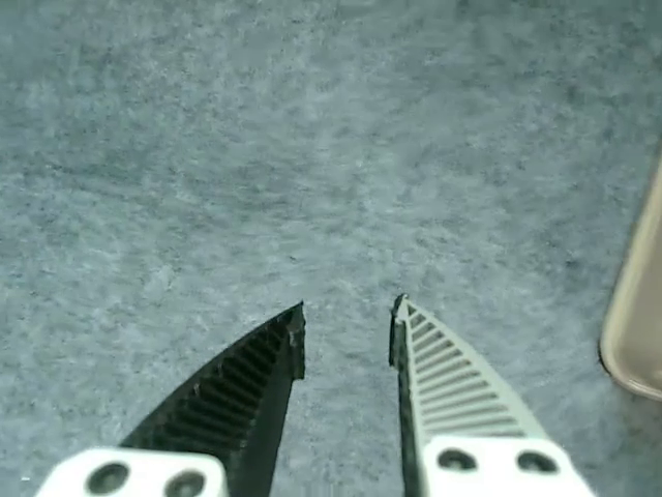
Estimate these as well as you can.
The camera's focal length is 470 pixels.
Prompt: Which sits in front relative to the camera, pixel (500, 155) or pixel (203, 474)?
Response: pixel (203, 474)

Prompt: Distance of pixel (360, 465) from the lens, in m? No need to be exact. Leave out the unit.
Response: 0.18

Prompt: What's the straight distance from pixel (316, 400) over to pixel (203, 474), in m? No need to be exact. Leave out the unit.
Response: 0.11

Prompt: Can you measure pixel (360, 465) to pixel (500, 155), in m? No need to be exact. Leave out the unit.
Response: 0.13

Prompt: What is the depth value of pixel (575, 354), in m? No need to be exact. Leave out the unit.
Response: 0.18

Prompt: In the actual world, pixel (320, 454) is how far from pixel (575, 354), in m? No need to be exact. Leave out the unit.
Response: 0.11

Prompt: how far away is pixel (337, 118) from the camera in this shot
Use m. No need to be exact. Leave out the unit.
Response: 0.18

